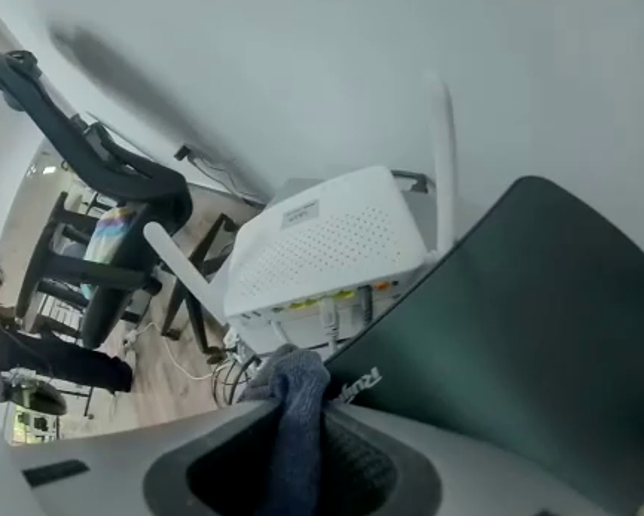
(1) How long would a straight line from the white router at [330, 252] to the point at [394, 304] be? I need it in centimeters. Just the number.
Solution: 7.0
(2) Find the distance between the white router at [330, 252] and the camera. I need it in centimeters. Just the number.
Solution: 17.6
(3) Checking: how far is the point at [394, 304] from my camera right now? I need it in centimeters. Just the number.
Solution: 12.3
